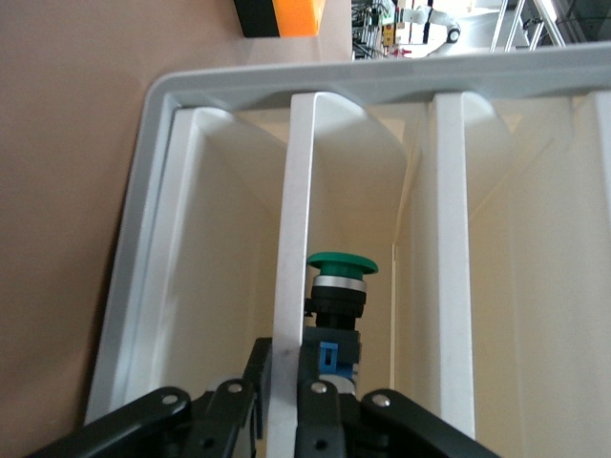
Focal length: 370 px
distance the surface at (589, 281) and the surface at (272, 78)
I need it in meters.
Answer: 0.169 m
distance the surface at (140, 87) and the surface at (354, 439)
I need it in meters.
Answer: 0.188 m
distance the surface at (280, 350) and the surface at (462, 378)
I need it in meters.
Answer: 0.071 m
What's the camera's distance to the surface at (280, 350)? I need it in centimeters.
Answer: 15.1 cm
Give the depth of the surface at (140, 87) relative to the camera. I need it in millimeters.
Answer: 190 mm
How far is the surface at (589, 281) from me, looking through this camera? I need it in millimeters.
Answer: 156 mm
